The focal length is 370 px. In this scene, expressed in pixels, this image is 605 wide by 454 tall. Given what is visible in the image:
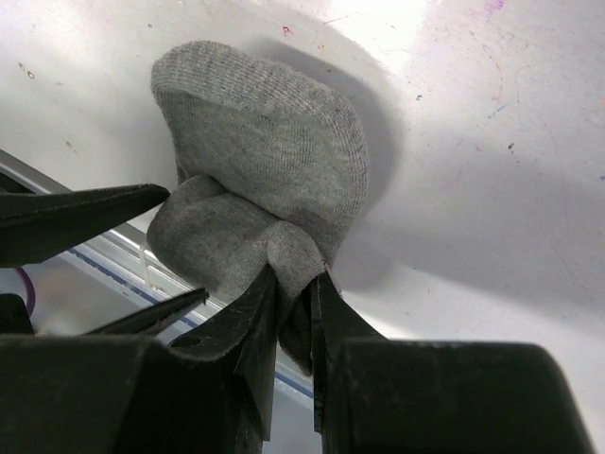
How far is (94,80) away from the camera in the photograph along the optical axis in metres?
0.164

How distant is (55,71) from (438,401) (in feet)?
0.688

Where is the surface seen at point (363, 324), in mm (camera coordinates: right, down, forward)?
(12, 23, 86)

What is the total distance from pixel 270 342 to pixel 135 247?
0.596 feet

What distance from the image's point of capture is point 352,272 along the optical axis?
172 mm

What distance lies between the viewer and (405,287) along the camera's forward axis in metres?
0.163

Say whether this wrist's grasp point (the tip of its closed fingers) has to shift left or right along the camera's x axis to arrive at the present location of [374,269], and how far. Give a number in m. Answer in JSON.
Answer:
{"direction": "right", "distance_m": 0.034}

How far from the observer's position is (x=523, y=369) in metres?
0.032

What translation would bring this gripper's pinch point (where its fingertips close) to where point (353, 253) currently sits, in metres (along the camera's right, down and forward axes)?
(0.024, -0.006, 0.014)

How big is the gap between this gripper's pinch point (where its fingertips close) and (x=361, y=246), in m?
0.030

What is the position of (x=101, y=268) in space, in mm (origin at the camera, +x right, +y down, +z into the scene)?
(-167, 35, 296)

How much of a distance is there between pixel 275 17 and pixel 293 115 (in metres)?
0.030

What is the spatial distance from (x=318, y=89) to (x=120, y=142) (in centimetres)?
12.4

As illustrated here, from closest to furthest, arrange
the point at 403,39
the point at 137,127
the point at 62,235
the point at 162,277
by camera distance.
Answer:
the point at 403,39 → the point at 62,235 → the point at 137,127 → the point at 162,277

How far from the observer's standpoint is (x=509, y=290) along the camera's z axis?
139 millimetres

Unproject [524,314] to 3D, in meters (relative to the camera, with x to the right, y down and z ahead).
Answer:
(0.083, 0.035, 0.143)

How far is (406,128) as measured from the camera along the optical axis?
11.5cm

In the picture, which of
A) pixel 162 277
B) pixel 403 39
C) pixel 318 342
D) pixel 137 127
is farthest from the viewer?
pixel 162 277

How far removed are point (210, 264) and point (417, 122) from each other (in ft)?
0.308

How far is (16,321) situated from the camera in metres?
0.158

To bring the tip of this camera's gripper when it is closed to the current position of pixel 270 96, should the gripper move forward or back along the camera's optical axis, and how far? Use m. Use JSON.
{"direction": "back", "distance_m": 0.042}

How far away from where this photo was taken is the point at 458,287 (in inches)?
5.87

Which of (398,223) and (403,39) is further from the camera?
(398,223)

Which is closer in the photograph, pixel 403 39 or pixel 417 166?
pixel 403 39

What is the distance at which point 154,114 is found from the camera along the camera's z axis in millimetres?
161

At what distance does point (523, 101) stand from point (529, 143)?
0.041 ft
